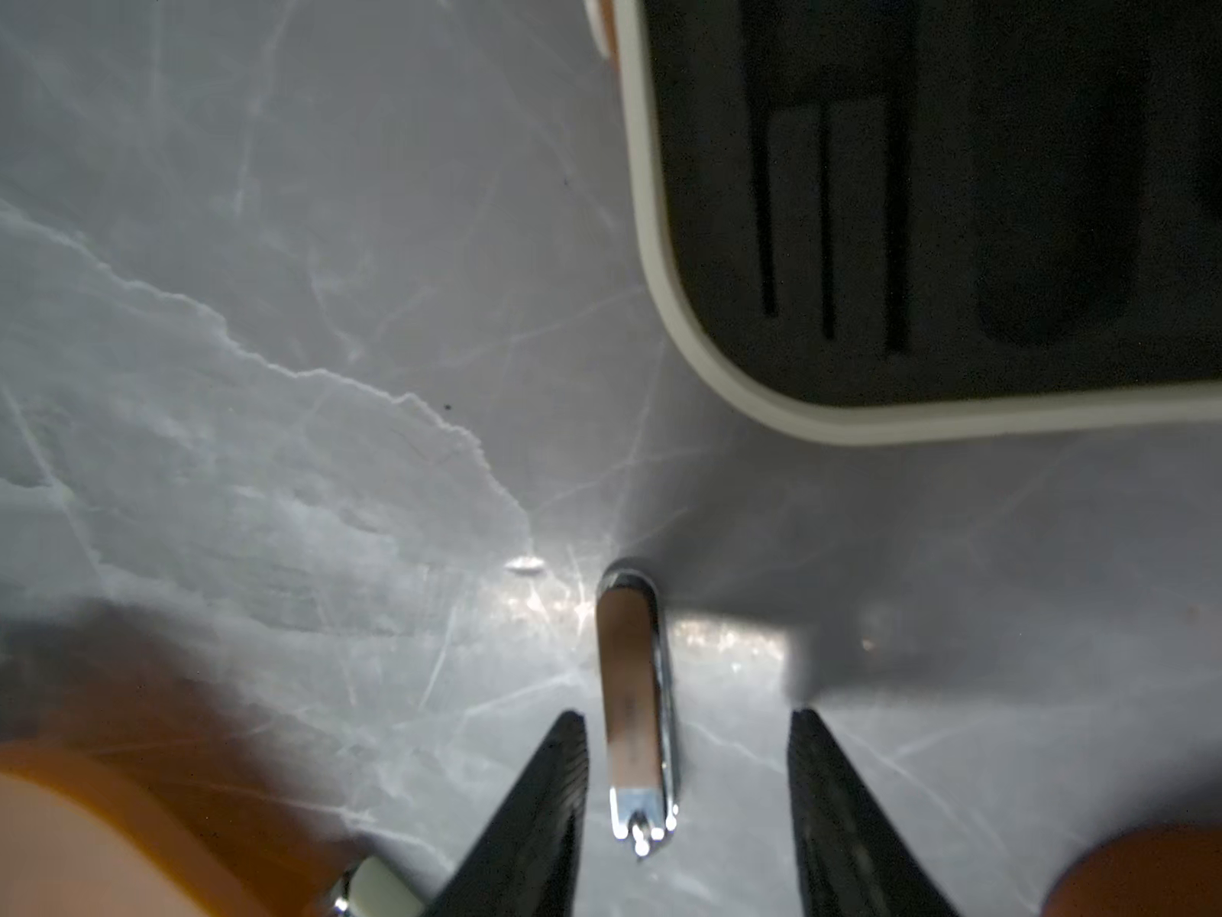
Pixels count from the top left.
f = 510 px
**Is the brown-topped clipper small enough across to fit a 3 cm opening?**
Yes.

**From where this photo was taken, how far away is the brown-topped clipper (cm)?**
10.2

